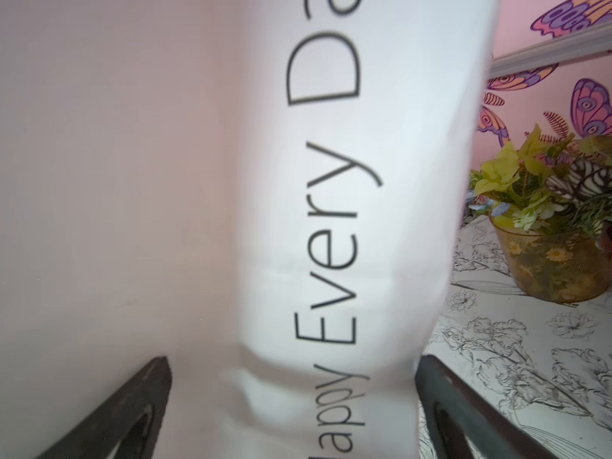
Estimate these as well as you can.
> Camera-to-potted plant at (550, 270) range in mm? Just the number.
500
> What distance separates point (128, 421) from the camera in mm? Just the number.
71
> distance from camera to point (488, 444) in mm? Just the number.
67
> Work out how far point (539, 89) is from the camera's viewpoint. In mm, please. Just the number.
521
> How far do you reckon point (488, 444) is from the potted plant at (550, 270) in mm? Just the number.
591
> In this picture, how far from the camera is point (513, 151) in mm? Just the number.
524
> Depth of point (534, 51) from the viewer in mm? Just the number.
459
